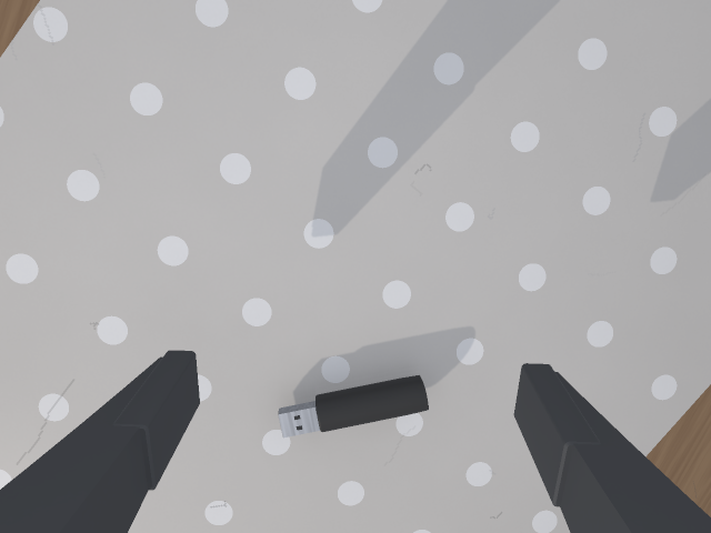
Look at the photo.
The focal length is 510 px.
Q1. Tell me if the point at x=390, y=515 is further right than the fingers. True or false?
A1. true

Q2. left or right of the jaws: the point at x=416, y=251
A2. right

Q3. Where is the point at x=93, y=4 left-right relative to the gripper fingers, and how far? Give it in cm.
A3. 8 to the left

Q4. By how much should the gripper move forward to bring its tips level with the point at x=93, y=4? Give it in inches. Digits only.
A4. 2

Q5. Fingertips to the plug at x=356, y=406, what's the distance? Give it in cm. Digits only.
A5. 3

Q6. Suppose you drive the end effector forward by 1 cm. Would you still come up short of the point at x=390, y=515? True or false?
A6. true

